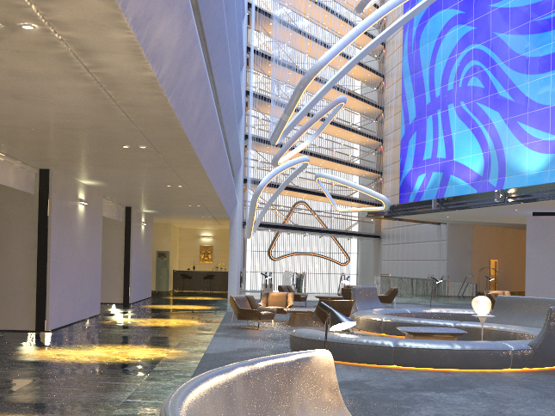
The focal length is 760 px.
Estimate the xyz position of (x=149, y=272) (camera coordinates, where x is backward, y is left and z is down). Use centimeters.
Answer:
(-3135, 529, 265)

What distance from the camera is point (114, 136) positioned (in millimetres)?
11850

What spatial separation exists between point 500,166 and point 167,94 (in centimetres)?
2718

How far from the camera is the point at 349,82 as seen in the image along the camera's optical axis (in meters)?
57.0

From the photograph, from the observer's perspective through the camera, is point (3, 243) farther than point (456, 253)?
No

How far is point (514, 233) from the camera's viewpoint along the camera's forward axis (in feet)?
169

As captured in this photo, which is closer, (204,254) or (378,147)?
(204,254)

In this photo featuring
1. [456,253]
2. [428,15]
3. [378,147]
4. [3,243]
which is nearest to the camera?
[3,243]

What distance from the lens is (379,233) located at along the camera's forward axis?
6105 centimetres

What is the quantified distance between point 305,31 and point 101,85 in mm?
44260

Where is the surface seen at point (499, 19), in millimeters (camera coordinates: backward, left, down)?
(-34501, -9862, -8360)

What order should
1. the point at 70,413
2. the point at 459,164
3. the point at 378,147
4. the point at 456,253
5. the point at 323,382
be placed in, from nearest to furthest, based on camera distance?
the point at 323,382
the point at 70,413
the point at 459,164
the point at 456,253
the point at 378,147

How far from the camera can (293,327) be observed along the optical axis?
18440 millimetres

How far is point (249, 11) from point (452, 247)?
18.8 meters

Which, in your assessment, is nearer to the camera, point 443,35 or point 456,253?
point 443,35

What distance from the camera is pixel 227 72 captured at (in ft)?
66.7

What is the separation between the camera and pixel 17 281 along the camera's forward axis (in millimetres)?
16003

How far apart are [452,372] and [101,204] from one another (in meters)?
12.9

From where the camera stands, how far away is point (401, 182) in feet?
139

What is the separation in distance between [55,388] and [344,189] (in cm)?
4780

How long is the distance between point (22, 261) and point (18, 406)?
8658mm

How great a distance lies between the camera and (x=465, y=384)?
32.6ft

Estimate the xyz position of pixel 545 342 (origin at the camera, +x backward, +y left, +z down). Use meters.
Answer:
(-11.40, -4.05, 2.03)
